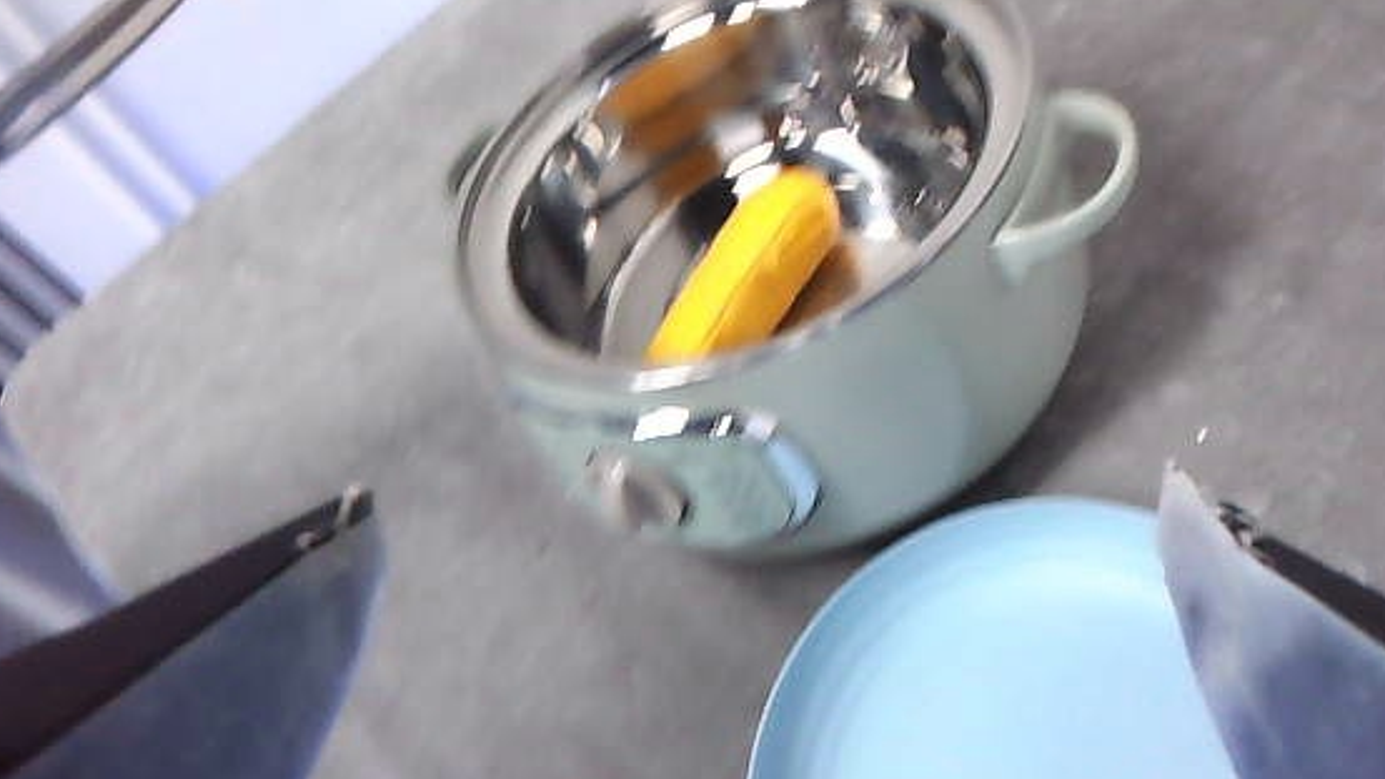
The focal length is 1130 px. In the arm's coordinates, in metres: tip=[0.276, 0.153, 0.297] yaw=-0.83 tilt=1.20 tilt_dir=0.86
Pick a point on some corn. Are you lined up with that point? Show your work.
Corn: pixel (745, 266)
Spot straight below the gripper: below the image
Offset right in the image ~ -0.071 m
Offset up in the image ~ 0.269 m
Image right, in the arm's axes = (cos(yaw), sin(yaw)) = (cos(-0.83), sin(-0.83)) = (0.675, -0.738)
Image up, in the arm's axes = (-sin(yaw), cos(yaw)) = (0.738, 0.675)
Move = offset right * image right + offset up * image up = -0.071 * (0.675, -0.738) + 0.269 * (0.738, 0.675) = (0.151, 0.234) m
Target = tip + move = (0.276, 0.153) + (0.151, 0.234) = (0.427, 0.387) m
Distance to move = sqrt(0.151**2 + 0.234**2) = 0.278 m
Lined up (within 0.02 m)? 0.278 >= 0.02, so no
